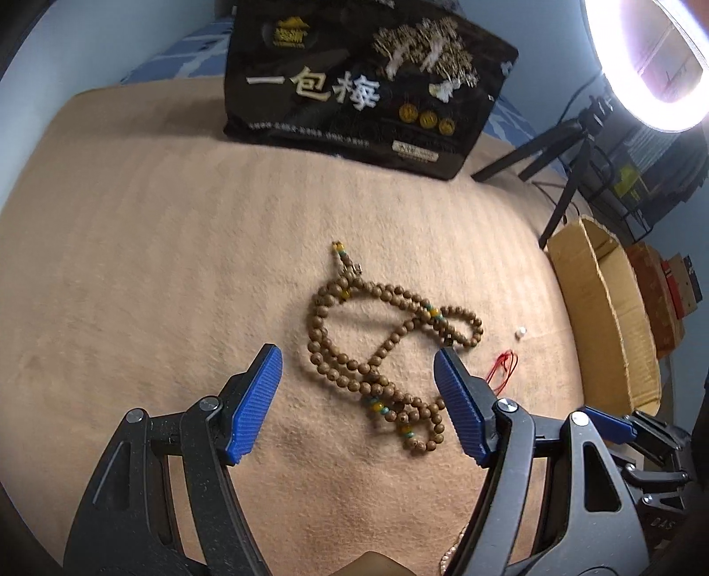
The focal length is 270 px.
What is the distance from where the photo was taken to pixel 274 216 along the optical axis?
0.599 feet

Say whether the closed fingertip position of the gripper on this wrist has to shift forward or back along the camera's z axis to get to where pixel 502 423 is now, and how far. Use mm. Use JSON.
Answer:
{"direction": "back", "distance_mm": 64}

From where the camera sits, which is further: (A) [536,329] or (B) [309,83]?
(A) [536,329]

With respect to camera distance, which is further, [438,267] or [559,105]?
[559,105]

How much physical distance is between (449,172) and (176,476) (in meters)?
0.332

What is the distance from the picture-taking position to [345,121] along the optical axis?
0.209 m

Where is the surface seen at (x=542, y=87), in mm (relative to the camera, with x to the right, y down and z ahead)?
(1207, -1235, 1112)

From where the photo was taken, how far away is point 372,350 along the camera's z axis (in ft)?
0.530

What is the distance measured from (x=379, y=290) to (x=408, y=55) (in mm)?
190

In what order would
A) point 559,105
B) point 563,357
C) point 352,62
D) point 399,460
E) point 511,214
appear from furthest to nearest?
point 559,105, point 511,214, point 563,357, point 352,62, point 399,460

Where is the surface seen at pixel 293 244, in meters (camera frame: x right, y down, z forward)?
(-0.041, -0.023, 0.178)

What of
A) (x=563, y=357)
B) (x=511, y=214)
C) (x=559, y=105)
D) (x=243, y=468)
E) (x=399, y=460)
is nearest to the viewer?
(x=243, y=468)

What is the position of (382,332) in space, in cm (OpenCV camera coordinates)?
(1.7, 3.3, 16.9)

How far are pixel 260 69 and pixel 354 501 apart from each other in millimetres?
303

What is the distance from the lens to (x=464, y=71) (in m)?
0.172

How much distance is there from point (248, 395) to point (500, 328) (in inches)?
7.64

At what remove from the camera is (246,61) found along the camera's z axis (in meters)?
0.149

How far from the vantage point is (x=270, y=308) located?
0.506 ft

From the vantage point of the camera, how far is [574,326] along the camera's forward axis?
22.9cm

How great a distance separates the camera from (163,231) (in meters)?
0.151

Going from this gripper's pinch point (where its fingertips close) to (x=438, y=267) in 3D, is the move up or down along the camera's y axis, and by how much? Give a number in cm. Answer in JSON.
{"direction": "up", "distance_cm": 4.4}

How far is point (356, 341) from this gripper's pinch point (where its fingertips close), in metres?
0.031

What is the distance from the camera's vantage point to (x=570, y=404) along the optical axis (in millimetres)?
186

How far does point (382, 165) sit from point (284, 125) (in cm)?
9.9

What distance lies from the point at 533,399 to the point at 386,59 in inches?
12.06

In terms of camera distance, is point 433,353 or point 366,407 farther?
point 433,353

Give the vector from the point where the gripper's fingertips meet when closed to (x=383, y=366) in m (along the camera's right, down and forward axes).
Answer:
(0.017, 0.018, 0.028)
